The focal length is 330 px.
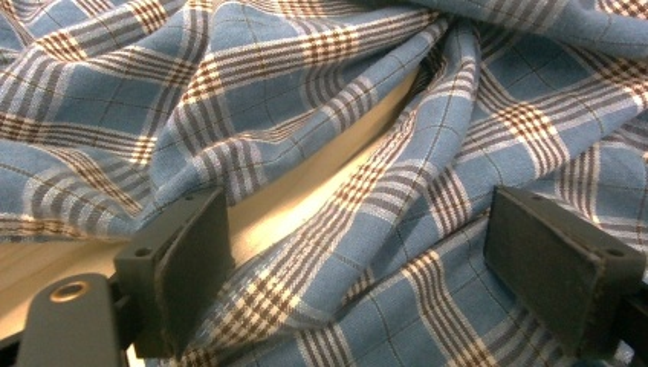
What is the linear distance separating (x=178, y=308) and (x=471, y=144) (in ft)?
0.299

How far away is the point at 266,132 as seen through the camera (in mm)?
98

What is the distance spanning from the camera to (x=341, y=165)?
0.104 m

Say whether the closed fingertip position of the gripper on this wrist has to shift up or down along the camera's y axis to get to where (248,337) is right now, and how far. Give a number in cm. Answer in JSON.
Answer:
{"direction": "down", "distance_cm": 2.8}

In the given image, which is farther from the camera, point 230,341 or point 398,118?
point 398,118

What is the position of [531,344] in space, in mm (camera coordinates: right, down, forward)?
(52, 41, 83)

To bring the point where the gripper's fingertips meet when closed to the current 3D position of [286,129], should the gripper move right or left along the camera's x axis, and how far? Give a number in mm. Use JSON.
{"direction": "left", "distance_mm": 21}

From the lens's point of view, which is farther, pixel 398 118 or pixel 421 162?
pixel 398 118

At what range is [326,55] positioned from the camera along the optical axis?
0.093 meters

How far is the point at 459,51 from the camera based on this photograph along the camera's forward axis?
0.108 m

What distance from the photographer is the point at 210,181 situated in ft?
0.295

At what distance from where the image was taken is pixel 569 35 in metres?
0.104

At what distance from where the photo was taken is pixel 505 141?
101 millimetres

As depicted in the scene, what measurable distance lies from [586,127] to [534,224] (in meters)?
0.048

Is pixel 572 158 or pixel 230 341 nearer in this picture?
pixel 230 341

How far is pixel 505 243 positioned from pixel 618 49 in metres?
0.072

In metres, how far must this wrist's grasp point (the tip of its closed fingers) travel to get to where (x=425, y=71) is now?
0.055

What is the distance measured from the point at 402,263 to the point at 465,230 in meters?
0.021

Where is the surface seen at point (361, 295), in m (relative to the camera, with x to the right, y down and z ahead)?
(0.009, 0.028, 0.083)

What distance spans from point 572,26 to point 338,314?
11.0 centimetres

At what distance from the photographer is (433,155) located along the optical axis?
0.296ft

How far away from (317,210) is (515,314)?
0.191 ft

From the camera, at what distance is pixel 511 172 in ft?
0.315

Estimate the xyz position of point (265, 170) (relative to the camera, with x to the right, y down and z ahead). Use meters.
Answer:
(-0.016, -0.004, 0.093)

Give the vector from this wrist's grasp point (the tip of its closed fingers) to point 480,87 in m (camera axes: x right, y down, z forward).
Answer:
(0.046, -0.041, 0.004)
